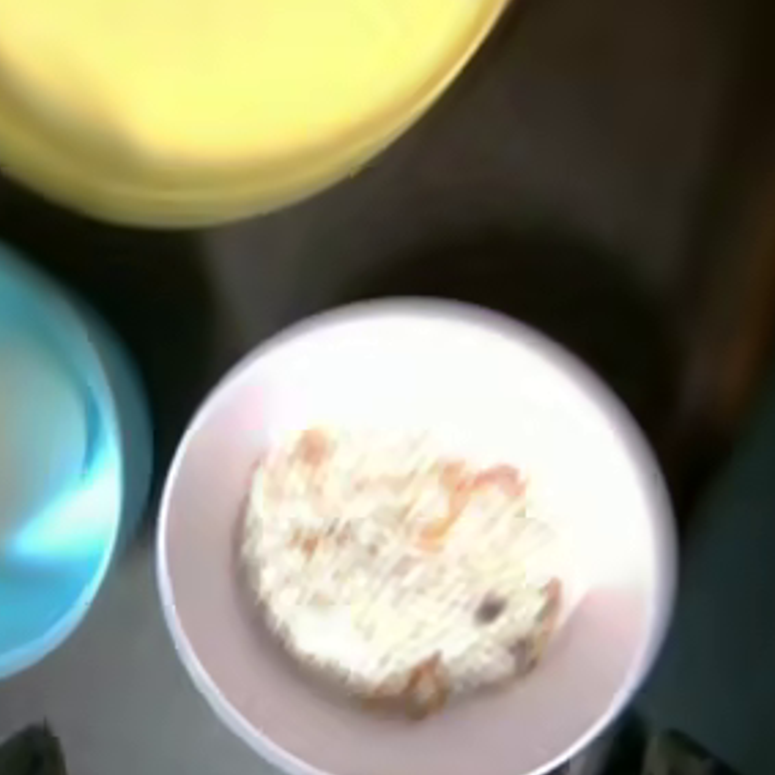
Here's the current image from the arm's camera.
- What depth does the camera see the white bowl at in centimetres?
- around 22.4 cm
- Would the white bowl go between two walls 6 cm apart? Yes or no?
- no
